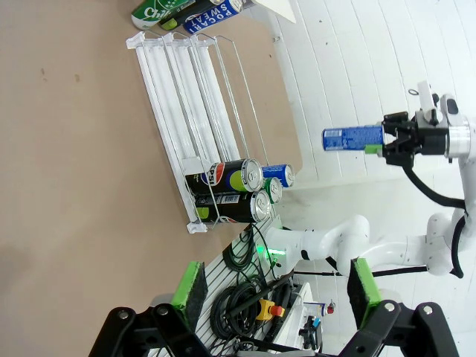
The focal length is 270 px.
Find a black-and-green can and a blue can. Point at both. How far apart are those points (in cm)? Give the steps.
Black-and-green can: at (240, 175), depth ≈ 41.9 cm
Blue can: at (355, 137), depth ≈ 50.6 cm
Gap across the image ≈ 24.7 cm
Depth gap = 50.6 - 41.9 = 8.7 cm
Total distance = √(gap across the image² + depth gap²) = √(24.7² + 8.7²) = 26.2 cm
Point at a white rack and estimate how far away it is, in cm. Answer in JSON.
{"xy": [177, 68], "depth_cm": 50.0}
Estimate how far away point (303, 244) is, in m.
0.950
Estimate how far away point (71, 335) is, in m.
0.281
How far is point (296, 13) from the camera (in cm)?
168.3
